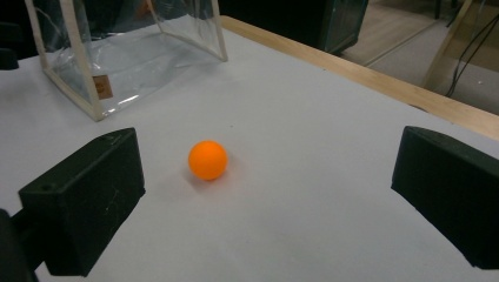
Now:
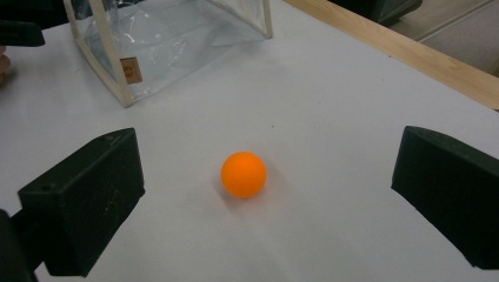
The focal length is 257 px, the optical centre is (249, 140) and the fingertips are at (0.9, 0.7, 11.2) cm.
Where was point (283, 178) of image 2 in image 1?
[242, 164]
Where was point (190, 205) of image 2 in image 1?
[161, 192]
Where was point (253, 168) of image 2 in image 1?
[215, 153]
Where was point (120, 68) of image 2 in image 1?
[93, 85]
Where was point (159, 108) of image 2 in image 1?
[129, 119]
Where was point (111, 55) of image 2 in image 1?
[84, 73]
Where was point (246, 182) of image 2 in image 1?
[210, 164]
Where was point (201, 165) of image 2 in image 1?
[170, 160]
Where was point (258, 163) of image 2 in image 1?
[219, 150]
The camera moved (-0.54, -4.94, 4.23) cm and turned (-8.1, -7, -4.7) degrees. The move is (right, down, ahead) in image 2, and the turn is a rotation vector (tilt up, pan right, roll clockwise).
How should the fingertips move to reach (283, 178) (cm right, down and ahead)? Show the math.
Same point in image 1: (242, 164)
Lens distortion: small
With the camera's turn undone = (242, 164) rotated by (8.1, 7, 4.7) degrees = (273, 128)
Disparity in y = 128 − 178 = -50 px
Pixels from centre = 128 − 140 = -12 px
Depth = (focal length × move down − pixels from centre × move ahead) / disparity = (257 × (-4.94) − (-12) × 4.23) / (-50) = (-1269.58 − (-50.76)) / (-50) = -1218.82 / (-50) = 24.4 cm
Right of the camera = (x − centre x) × depth / focal length = (283 − 249) × 24.4 / 257 = 3.2 cm
Down from the camera = (y − centre y) × depth / focal length = (178 − 140) × 24.4 / 257 = 3.6 cm
Offset = (right, down, depth) − fingertips = (3.2, 3.6, 24.4) − (0.9, 0.7, 11.2) = (2.3, 2.9, 13.2) cm
Would closing now pinch that exact spot? no
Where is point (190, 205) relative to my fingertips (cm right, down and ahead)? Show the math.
Same point in image 1: (161, 192)
Lens distortion: small
With the camera's turn undone = (161, 192) rotated by (8.1, 7, 4.7) degrees = (194, 148)
Disparity in y = 148 − 205 = -57 px
Pixels from centre = 148 − 140 = 8 px
Depth = (focal length × move down − pixels from centre × move ahead) / disparity = (257 × (-4.94) − 8 × 4.23) / (-57) = (-1269.58 − 33.84) / (-57) = -1303.42 / (-57) = 22.9 cm
Right of the camera = (x − centre x) × depth / focal length = (190 − 249) × 22.9 / 257 = -5.3 cm
Down from the camera = (y − centre y) × depth / focal length = (205 − 140) × 22.9 / 257 = 5.8 cm
Offset = (right, down, depth) − fingertips = (-5.3, 5.8, 22.9) − (0.9, 0.7, 11.2) = (-6.2, 5.1, 11.7) cm
Would closing now pinch that exact spot? no
